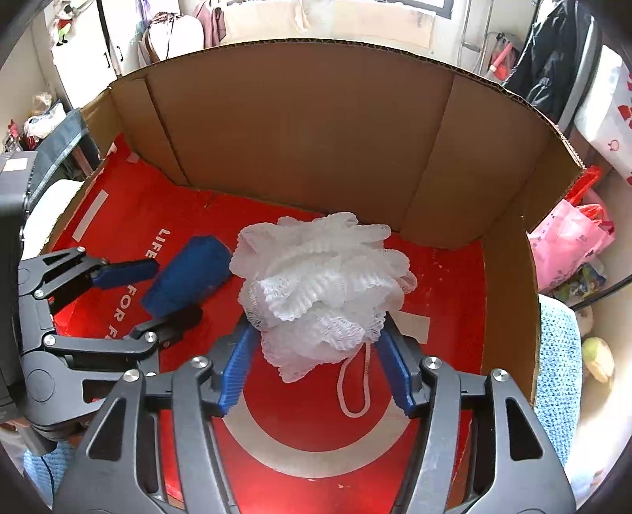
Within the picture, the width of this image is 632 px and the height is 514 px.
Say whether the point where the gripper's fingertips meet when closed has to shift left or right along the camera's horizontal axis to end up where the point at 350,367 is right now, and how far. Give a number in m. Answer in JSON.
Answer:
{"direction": "right", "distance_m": 0.023}

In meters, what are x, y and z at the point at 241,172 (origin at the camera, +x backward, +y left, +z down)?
(-0.187, 0.059, -0.065)

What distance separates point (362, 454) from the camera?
11.3 centimetres

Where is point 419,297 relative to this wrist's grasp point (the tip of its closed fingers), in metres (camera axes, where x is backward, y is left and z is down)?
(-0.038, -0.077, -0.003)

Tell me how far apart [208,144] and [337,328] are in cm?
16.6

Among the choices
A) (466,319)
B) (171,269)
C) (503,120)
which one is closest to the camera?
(503,120)

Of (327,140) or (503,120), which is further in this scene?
(327,140)

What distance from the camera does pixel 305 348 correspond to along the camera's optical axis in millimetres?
91

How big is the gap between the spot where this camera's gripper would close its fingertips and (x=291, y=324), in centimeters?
3.9

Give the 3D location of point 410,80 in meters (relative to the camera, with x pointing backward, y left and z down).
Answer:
(-0.089, -0.046, -0.083)

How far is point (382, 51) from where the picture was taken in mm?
81

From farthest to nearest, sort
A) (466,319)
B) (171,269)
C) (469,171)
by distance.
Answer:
(171,269) → (466,319) → (469,171)

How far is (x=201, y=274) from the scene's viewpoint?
0.16 metres

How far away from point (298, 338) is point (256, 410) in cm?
8.1

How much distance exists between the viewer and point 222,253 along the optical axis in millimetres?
172

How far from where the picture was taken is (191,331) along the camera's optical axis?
153 millimetres

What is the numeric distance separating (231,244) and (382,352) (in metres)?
0.14

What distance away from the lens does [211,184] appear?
21.3 centimetres

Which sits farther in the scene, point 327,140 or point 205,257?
point 205,257

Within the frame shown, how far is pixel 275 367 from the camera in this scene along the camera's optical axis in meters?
0.14

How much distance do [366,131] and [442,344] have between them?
0.15 m

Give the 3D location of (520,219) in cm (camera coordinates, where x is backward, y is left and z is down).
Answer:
(-10.8, -12.6, -2.0)

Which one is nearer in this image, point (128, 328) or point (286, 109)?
point (286, 109)

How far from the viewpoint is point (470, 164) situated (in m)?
0.11

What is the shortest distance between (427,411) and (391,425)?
0.306 feet

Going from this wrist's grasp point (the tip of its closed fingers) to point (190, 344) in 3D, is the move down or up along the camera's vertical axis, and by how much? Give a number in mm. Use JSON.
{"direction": "down", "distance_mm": 28}

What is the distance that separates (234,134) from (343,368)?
0.576 ft
